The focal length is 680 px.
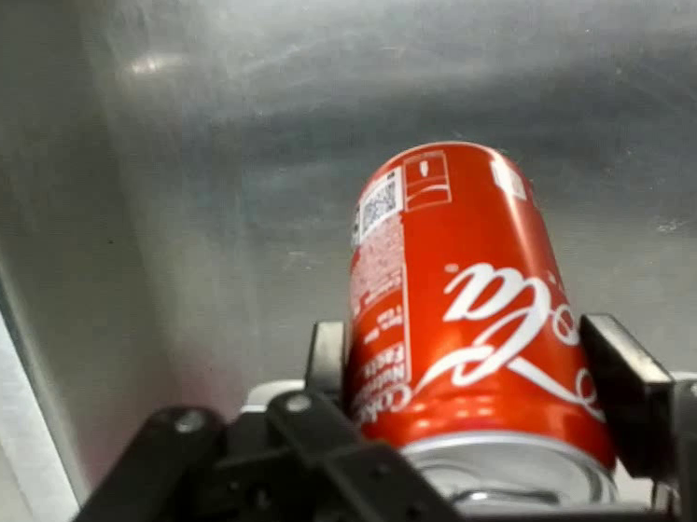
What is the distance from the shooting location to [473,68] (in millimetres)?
289

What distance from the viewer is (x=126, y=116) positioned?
290mm

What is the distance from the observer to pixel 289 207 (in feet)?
1.06

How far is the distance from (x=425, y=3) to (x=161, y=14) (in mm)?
107

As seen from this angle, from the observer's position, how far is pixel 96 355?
268mm

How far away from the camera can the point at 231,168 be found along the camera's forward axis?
0.32 metres

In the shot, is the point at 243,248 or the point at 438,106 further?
the point at 243,248

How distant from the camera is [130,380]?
0.29m

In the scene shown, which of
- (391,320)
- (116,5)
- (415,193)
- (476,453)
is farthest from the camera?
(116,5)

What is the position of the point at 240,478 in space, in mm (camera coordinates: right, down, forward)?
(-18, 37, 113)

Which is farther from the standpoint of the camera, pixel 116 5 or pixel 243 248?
pixel 243 248

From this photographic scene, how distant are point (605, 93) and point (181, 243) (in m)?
0.20

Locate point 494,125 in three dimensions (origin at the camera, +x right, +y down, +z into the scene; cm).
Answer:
(6.3, -5.9, 30.0)

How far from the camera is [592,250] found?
32.3 centimetres

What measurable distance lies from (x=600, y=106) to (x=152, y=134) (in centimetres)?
19.2

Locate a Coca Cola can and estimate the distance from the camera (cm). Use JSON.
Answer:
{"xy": [471, 299], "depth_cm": 13.7}

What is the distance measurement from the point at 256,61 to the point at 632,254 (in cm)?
19.2

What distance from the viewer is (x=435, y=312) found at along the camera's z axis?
0.14 metres
